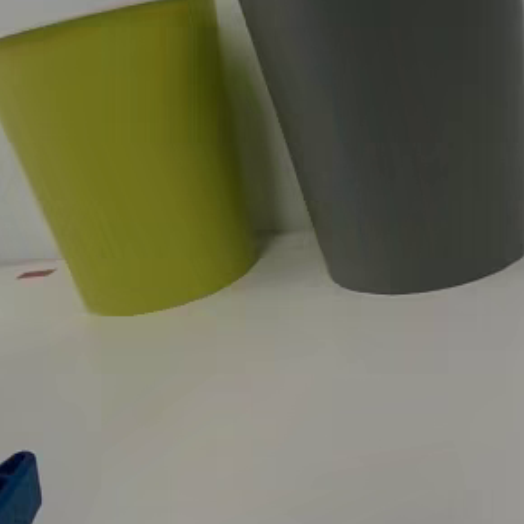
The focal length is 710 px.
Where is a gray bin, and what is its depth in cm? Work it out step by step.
Location: (398, 96)
Opposite edges: (286, 138), (522, 86)
Span in the image = √((522 − 286)² + (138 − 86)²) = 242 px
Real span ≈ 16.2 cm
Depth = focal length × real span / span in the image = 710 × 16.2 / 242 = 47.5 cm
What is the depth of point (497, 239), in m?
0.487
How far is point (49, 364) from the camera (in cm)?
52.0
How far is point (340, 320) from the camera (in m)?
0.479
